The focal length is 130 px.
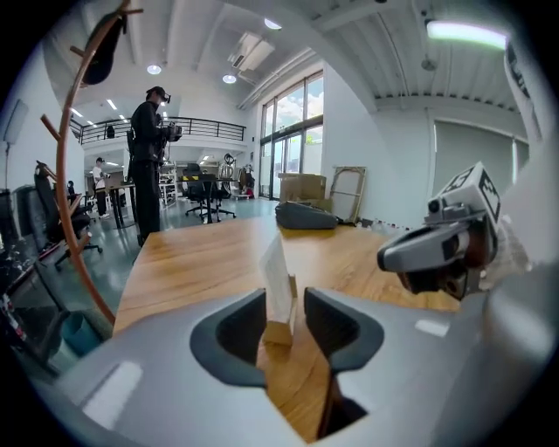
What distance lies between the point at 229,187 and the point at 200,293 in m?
2.31

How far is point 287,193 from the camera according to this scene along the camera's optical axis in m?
2.86

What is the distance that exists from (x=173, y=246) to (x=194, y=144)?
5933 millimetres

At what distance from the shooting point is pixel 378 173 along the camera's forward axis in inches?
80.84

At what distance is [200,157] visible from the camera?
542.4cm

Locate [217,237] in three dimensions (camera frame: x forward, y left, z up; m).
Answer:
(0.500, 0.260, -0.055)

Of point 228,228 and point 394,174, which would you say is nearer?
point 228,228

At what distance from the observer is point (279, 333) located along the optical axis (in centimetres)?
14.5

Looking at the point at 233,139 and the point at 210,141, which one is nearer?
the point at 210,141

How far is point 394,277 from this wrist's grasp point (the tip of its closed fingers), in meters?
0.37

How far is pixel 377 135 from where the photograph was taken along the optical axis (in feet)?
6.21

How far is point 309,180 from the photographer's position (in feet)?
8.01

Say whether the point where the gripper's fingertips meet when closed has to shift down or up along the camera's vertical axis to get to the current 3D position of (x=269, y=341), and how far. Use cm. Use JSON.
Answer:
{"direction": "down", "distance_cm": 11.8}

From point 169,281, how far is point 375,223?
282.5 cm

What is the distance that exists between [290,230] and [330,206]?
7.789 ft

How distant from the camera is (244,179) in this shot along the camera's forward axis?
16.614 ft

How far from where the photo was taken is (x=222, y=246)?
16.87 inches

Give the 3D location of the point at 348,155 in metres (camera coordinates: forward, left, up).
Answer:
(2.426, -1.399, 1.426)

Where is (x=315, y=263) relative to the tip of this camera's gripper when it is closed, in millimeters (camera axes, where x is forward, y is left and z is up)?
(257, -91, -62)

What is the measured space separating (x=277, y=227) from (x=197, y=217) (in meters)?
2.36

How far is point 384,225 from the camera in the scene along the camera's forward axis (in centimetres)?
204.9

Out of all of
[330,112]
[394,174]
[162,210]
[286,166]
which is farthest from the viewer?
[286,166]

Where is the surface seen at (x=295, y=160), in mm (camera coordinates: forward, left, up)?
(3989, -456, 2040)

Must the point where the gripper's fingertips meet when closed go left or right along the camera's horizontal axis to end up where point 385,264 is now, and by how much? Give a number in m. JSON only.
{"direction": "right", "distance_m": 0.092}

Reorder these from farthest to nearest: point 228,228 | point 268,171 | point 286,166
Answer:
point 268,171, point 286,166, point 228,228

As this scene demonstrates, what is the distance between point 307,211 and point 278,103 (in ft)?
18.71

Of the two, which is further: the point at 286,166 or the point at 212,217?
the point at 286,166
